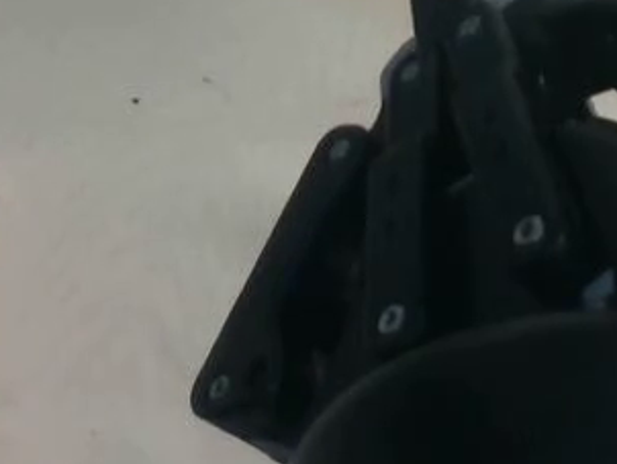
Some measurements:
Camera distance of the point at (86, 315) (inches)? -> 23.5 in
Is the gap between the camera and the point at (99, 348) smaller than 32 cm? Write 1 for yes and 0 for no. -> 0
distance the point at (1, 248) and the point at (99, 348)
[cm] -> 7.7 cm
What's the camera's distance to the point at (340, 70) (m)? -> 0.579 m
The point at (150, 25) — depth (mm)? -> 536 mm
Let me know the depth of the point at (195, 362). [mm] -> 634 mm
